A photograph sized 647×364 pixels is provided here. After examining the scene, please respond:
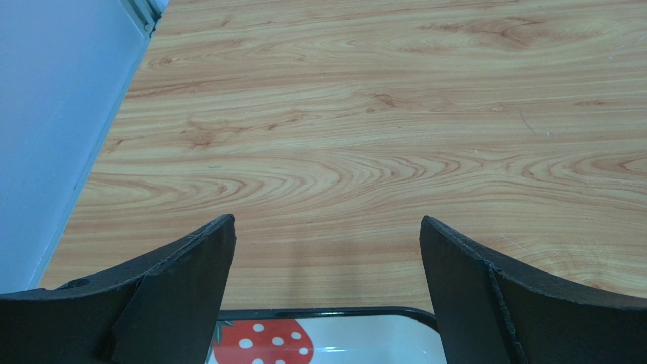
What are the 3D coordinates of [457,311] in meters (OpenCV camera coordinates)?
(0.041, 0.040, 0.104)

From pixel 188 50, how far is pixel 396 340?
39.3 centimetres

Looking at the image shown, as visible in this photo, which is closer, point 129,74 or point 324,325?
point 324,325

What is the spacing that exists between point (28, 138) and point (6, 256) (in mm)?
109

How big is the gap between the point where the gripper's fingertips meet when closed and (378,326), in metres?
0.099

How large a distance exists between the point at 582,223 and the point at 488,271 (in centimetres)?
21.0

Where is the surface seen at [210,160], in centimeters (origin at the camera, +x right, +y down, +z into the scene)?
(-11.1, -2.4, 30.8)

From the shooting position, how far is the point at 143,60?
15.76 inches

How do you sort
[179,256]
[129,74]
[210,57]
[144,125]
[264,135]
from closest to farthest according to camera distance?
1. [179,256]
2. [264,135]
3. [144,125]
4. [210,57]
5. [129,74]

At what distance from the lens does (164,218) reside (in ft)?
0.922

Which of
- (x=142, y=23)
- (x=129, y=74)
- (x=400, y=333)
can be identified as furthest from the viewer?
(x=142, y=23)

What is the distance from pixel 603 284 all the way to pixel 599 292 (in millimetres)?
196

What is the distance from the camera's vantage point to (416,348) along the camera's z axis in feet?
0.663

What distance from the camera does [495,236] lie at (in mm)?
241

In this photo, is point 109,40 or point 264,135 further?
point 109,40

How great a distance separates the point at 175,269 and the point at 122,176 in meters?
0.270

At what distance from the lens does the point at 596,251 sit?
0.747 ft

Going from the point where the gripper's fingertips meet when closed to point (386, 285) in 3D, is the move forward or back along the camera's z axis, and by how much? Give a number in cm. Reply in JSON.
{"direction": "forward", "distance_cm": 8.3}

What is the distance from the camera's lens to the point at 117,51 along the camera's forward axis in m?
0.413

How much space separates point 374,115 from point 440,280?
219mm

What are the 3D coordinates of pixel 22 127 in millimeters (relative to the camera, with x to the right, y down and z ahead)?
(-283, -54, 301)

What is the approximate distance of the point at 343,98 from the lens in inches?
12.98

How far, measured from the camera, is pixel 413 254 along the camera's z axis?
24.1 centimetres

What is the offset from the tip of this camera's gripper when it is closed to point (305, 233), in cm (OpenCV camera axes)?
(-1.7, 1.9, 11.0)

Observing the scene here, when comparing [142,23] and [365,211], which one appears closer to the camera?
[365,211]

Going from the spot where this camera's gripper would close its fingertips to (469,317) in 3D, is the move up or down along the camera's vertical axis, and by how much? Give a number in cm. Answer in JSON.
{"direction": "down", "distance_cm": 2.0}

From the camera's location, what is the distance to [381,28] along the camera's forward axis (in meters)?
0.381
